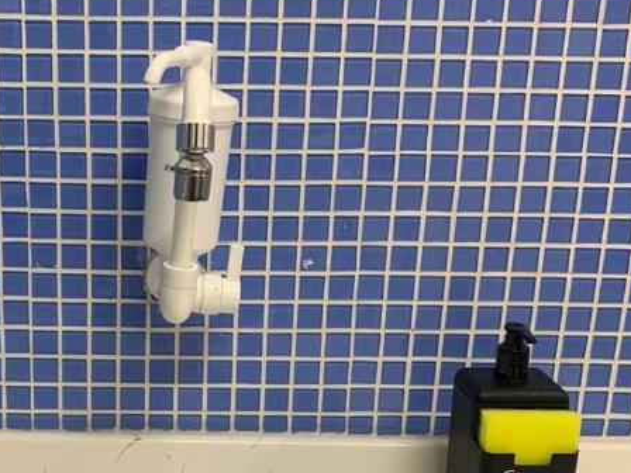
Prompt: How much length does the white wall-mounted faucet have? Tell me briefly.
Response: Looks like 217 millimeters.

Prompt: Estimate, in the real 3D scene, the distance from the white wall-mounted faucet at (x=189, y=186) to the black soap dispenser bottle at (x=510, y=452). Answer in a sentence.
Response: I'd say 343 millimeters.

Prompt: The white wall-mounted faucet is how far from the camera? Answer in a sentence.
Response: That's 1135 millimeters.

